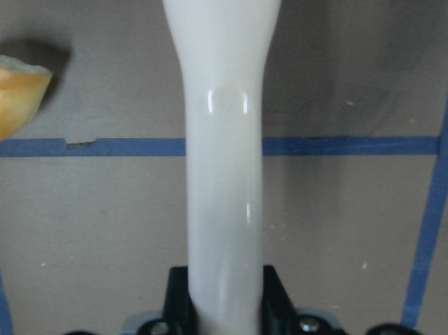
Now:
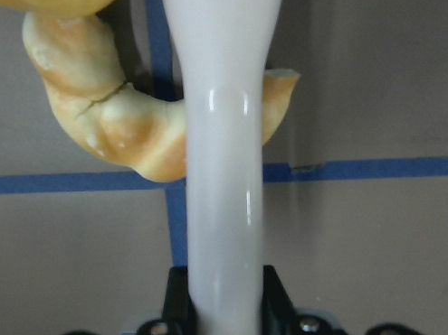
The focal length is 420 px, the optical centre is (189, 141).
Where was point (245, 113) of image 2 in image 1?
moved
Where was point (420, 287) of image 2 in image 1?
hidden
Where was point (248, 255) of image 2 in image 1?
moved
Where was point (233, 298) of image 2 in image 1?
moved
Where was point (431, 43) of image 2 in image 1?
hidden
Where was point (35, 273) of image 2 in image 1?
out of view
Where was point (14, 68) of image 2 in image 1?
out of view
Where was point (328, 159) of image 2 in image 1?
[99, 137]
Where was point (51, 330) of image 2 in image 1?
out of view
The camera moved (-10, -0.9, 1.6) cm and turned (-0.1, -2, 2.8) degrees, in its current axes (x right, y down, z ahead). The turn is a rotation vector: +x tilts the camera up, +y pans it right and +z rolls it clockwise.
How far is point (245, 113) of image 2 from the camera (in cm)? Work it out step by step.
In image 1: it moved, so can't triangulate
Depth ~ 10.7 cm
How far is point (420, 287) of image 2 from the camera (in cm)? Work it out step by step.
In image 1: hidden, so can't triangulate
Depth ~ 21.6 cm
